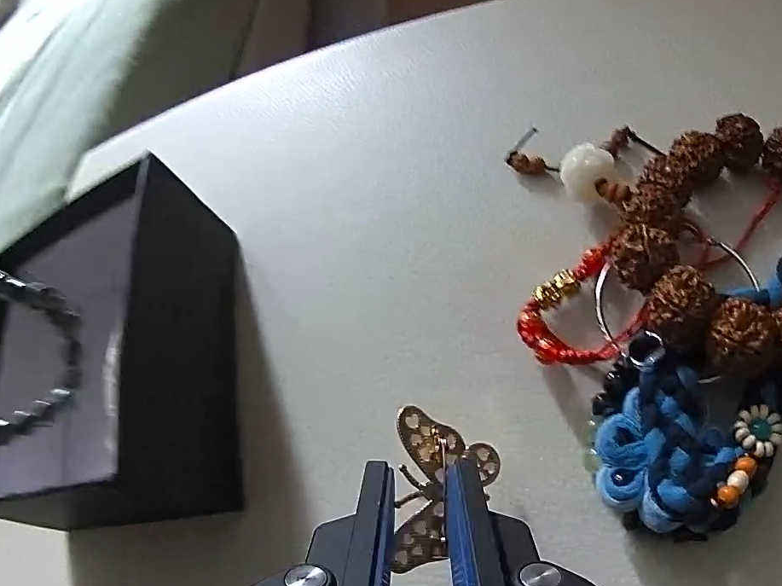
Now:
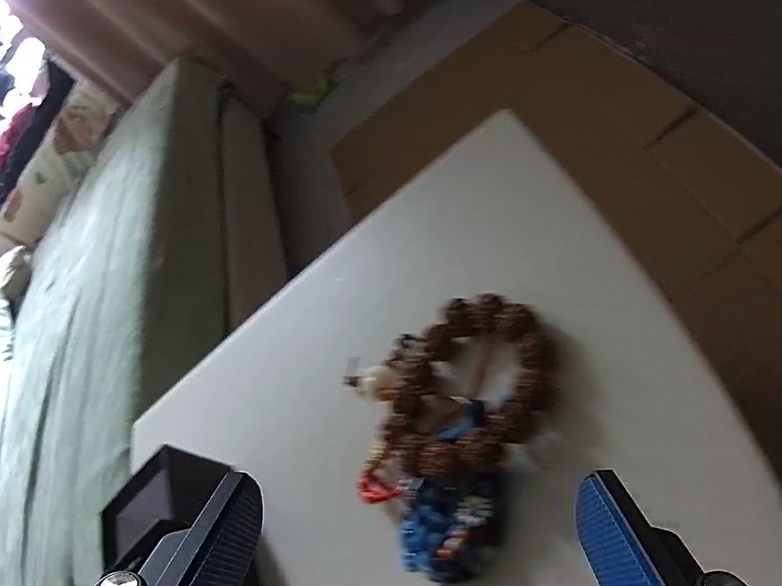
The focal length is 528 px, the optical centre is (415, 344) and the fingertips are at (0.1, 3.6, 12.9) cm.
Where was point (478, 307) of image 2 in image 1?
[775, 140]
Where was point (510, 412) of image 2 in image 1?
out of view
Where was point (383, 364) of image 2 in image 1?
[607, 153]
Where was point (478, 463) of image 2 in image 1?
out of view
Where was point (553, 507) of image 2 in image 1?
out of view
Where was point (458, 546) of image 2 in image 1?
[741, 484]
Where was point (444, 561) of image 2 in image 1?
[721, 506]
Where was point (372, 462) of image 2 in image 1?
[543, 294]
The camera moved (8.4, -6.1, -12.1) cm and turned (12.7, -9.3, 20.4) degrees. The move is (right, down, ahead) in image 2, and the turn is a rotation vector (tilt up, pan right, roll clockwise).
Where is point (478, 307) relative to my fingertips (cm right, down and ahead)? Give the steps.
Same point in image 1: (775, 140)
Lens distortion: too large to triangulate
Depth ~ 24.7 cm
Right of the camera = (x - centre x) * depth / focal length = (478 - 415) * 24.7 / 528 = 2.9 cm
Down from the camera = (y - centre y) * depth / focal length = (307 - 344) * 24.7 / 528 = -1.7 cm
Offset = (right, down, depth) - fingertips = (2.9, -1.7, 24.7) - (0.1, 3.6, 12.9) = (2.8, -5.3, 11.8) cm
Would closing now pinch that exact spot? no
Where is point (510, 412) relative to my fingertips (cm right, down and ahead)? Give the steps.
Same point in image 1: out of view, so can't triangulate
Depth ~ 21.3 cm
Right of the camera = (x - centre x) * depth / focal length = (510 - 415) * 21.3 / 528 = 3.8 cm
Down from the camera = (y - centre y) * depth / focal length = (412 - 344) * 21.3 / 528 = 2.7 cm
Offset = (right, down, depth) - fingertips = (3.8, 2.7, 21.3) - (0.1, 3.6, 12.9) = (3.7, -0.9, 8.4) cm
Would closing now pinch that exact spot? no
